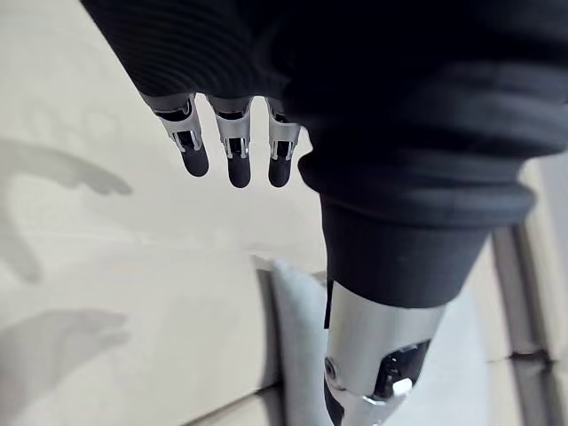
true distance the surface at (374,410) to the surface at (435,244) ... 69 mm
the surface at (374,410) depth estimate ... 90 mm
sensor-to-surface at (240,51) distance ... 65 mm
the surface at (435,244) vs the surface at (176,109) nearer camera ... the surface at (435,244)
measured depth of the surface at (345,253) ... 64 mm
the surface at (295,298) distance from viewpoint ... 325 mm
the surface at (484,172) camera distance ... 55 mm
